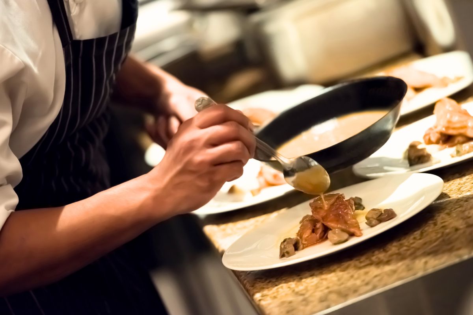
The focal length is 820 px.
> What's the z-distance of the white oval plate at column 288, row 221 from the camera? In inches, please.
The white oval plate at column 288, row 221 sits about 41.7 inches away.
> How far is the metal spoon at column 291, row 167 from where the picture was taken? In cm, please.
I'd say 105.9 centimeters.
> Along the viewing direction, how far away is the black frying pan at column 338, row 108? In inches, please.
Close to 49.2 inches.
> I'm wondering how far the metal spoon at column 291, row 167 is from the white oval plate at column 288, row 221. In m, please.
Straight line: 0.070 meters.
